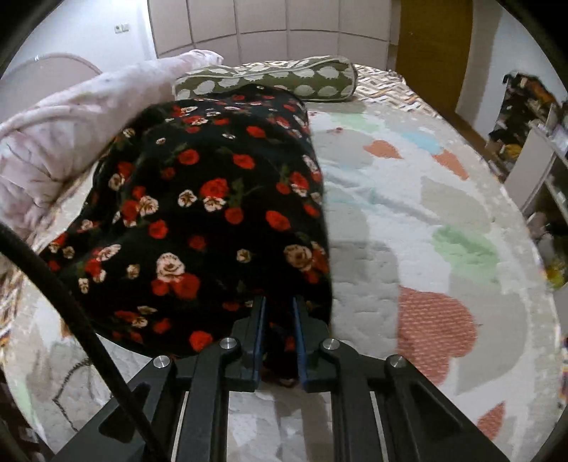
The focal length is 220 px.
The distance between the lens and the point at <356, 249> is 18.7 centimeters.
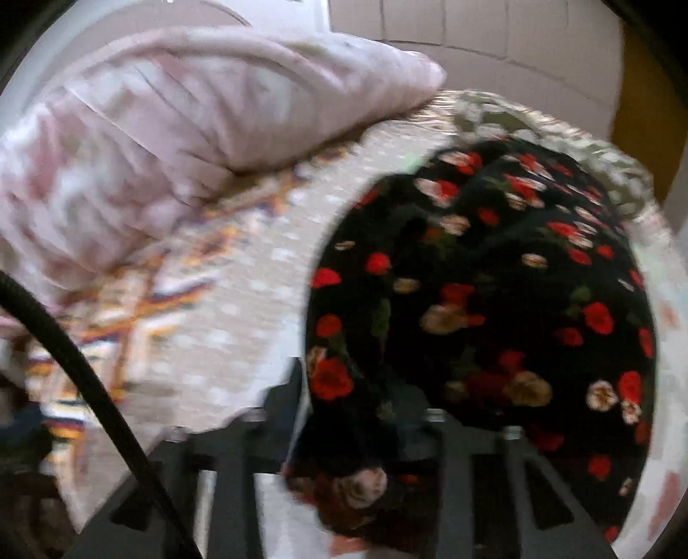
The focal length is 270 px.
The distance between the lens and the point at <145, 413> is 15.7 centimeters.
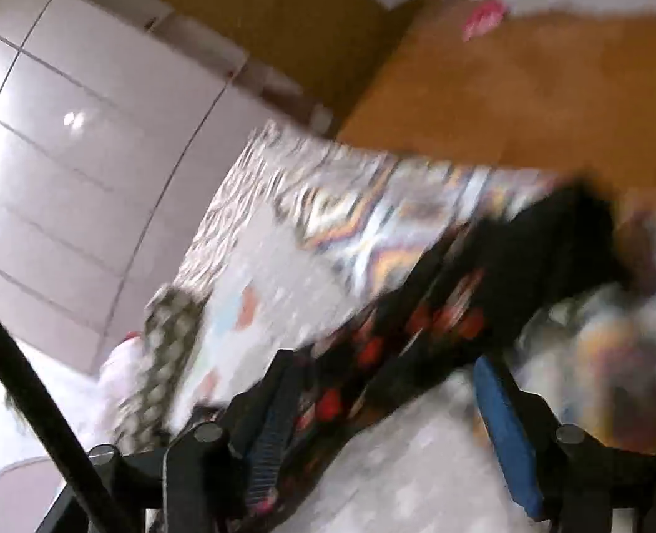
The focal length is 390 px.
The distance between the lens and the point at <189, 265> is 125.1 centimeters.
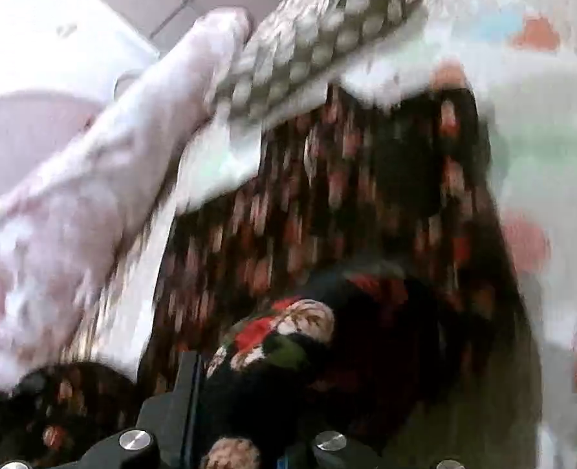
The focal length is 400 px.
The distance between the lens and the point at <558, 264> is 22.3 centimeters.
